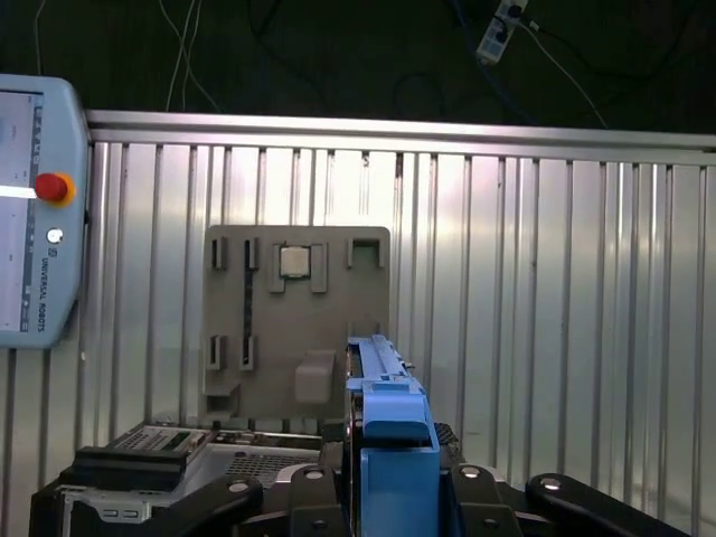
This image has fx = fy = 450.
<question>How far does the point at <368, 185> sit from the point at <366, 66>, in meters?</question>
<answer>0.99</answer>
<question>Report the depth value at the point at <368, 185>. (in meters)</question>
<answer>0.52</answer>
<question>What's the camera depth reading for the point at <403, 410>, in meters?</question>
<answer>0.12</answer>
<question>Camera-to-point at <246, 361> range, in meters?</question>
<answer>0.49</answer>
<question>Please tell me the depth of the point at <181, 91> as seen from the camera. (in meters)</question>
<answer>1.36</answer>
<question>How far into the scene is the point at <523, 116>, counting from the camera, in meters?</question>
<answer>1.36</answer>
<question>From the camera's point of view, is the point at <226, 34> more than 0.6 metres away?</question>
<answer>yes</answer>
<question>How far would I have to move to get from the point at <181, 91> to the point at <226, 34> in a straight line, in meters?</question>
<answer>0.22</answer>
